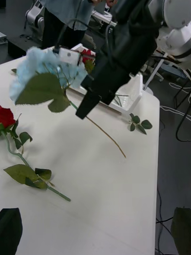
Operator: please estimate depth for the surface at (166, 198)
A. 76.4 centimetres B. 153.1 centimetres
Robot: B
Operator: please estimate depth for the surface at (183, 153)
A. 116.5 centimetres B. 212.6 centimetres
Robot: B
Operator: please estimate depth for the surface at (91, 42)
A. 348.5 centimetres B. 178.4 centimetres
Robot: A
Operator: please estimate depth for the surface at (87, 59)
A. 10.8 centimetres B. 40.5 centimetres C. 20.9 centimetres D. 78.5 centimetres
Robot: D
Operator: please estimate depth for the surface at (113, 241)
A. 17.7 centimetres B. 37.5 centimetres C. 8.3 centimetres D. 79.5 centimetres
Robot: B
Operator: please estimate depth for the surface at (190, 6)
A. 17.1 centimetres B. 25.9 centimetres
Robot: B
